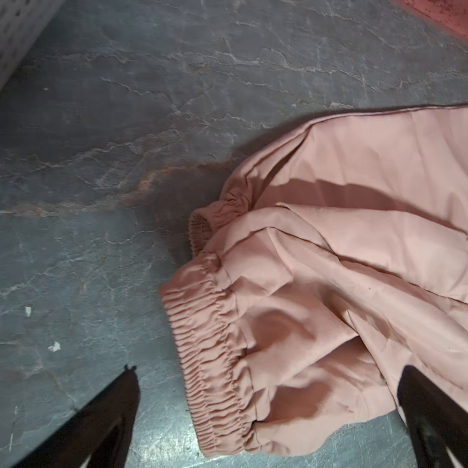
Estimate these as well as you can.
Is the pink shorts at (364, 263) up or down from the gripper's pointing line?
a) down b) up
a
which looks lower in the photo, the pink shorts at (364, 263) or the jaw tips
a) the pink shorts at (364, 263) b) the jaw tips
b
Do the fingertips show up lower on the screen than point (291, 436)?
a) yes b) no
b
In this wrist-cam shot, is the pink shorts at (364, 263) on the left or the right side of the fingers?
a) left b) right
b
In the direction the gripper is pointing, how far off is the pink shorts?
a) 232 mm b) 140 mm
b
